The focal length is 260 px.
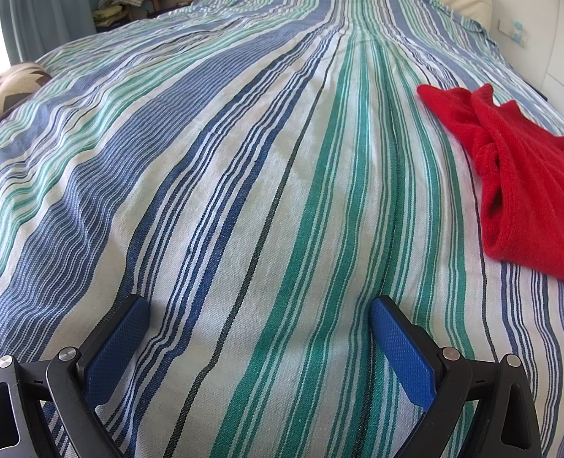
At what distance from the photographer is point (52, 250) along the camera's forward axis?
88mm

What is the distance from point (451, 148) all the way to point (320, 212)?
12.7 cm

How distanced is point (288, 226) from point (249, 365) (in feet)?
0.183

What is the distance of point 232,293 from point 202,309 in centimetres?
1.2

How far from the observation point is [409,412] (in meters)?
0.068

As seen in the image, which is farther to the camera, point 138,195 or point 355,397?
point 138,195

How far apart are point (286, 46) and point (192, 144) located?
25.4cm

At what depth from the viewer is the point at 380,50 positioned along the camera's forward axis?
0.999 feet

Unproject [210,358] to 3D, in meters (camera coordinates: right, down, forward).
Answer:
(-0.023, 0.043, 0.077)

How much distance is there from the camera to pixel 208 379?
0.073 m

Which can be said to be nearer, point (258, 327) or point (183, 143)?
point (258, 327)

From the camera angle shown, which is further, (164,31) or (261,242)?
(164,31)

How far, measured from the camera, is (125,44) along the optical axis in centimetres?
37.2

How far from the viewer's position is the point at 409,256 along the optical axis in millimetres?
103

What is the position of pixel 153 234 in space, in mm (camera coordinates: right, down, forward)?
(-53, 2, 100)

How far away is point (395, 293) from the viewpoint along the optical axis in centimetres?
9.3

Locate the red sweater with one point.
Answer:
[532, 188]

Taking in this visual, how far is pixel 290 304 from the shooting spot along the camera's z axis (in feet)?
0.287
